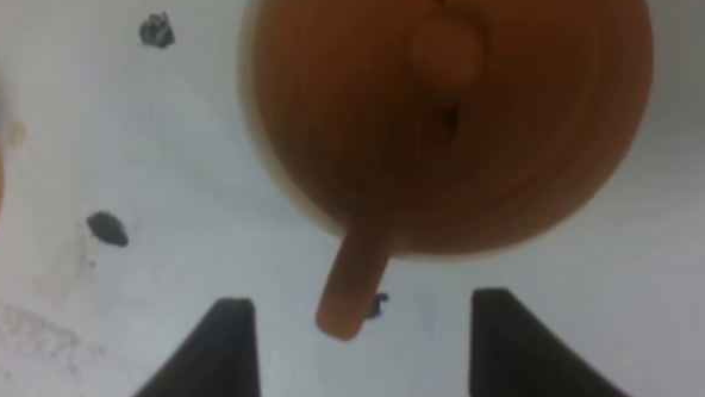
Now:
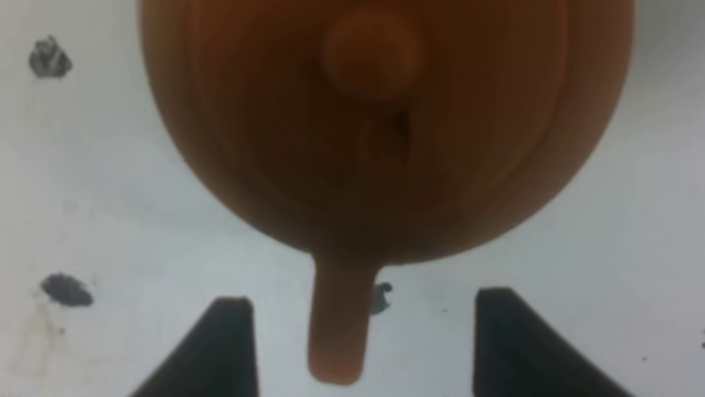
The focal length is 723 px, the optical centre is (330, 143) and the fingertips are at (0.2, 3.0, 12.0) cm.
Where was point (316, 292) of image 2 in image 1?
[340, 249]
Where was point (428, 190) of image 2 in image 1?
[458, 171]
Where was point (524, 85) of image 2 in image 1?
[554, 110]
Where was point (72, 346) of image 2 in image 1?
[97, 279]
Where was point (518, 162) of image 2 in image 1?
[535, 171]
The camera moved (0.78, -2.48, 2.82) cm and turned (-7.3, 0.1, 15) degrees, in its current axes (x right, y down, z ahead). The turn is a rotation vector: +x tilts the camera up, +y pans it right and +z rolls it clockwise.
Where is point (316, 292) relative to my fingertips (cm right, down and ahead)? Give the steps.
Same point in image 1: (340, 249)
Lens distortion: small
Corrected for the turn = (340, 249) rotated by (7.3, -0.1, -15) degrees = (354, 151)
Parallax in y = 151 − 292 = -141 px
Pixels from centre = 151 − 143 = 8 px
Depth = (focal length × move down − pixels from centre × move ahead) ÷ parallax = (723 × (-2.48) − 8 × 2.82) ÷ (-141) = (-1793.04 − 22.56) ÷ (-141) = -1815.6 ÷ (-141) = 12.9 cm
Right of the camera = (x − centre x) × depth ÷ focal length = (316 − 330) × 12.9 ÷ 723 = -0.2 cm
Down from the camera = (y − centre y) × depth ÷ focal length = (292 − 143) × 12.9 ÷ 723 = 2.7 cm
Offset = (right, down, depth) − fingertips = (-0.2, 2.7, 12.9) − (0.2, 3.0, 12.0) = (-0.4, -0.3, 0.9) cm
If I closed now, would that point be between the fingertips? maybe
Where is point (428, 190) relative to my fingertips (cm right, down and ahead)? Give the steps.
Same point in image 1: (458, 171)
Lens distortion: small
Corrected for the turn = (458, 171) rotated by (7.3, -0.1, -15) degrees = (448, 46)
Parallax in y = 46 − 190 = -144 px
Pixels from centre = 46 − 143 = -97 px
Depth = (focal length × move down − pixels from centre × move ahead) ÷ parallax = (723 × (-2.48) − (-97) × 2.82) ÷ (-144) = (-1793.04 − (-273.54)) ÷ (-144) = -1519.5 ÷ (-144) = 10.6 cm
Right of the camera = (x − centre x) × depth ÷ focal length = (428 − 330) × 10.6 ÷ 723 = 1.4 cm
Down from the camera = (y − centre y) × depth ÷ focal length = (190 − 143) × 10.6 ÷ 723 = 0.7 cm
Offset = (right, down, depth) − fingertips = (1.4, 0.7, 10.6) − (0.2, 3.0, 12.0) = (1.2, -2.3, -1.4) cm
If I closed now, would that point be between the fingertips? no
